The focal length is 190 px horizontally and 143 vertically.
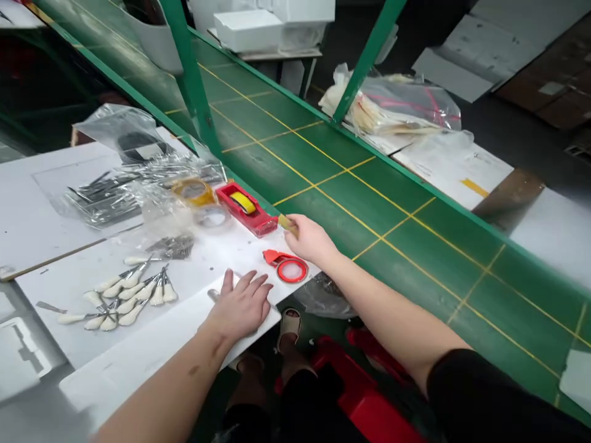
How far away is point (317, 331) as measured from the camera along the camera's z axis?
1.16 meters

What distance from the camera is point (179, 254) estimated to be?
524mm

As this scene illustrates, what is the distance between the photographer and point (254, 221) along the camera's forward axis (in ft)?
1.76

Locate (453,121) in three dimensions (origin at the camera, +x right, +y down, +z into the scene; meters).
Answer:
(0.828, -0.695, 1.013)

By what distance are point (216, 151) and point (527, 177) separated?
2.69 metres

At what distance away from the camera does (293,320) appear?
1.14 m

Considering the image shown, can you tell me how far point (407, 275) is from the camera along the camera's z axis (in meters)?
0.66

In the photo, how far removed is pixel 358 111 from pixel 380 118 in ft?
0.35

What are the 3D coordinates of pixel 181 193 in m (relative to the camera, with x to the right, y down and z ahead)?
(-0.330, -0.108, 0.545)

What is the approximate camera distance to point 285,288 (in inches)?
20.21

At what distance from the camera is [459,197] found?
91.8 cm

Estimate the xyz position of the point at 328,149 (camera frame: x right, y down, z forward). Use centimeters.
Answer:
(16.3, -47.8, 96.1)

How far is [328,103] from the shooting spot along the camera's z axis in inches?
35.24

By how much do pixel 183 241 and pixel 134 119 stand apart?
1.455 ft

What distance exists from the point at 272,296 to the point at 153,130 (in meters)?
0.69

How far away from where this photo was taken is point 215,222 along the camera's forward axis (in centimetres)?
57.4
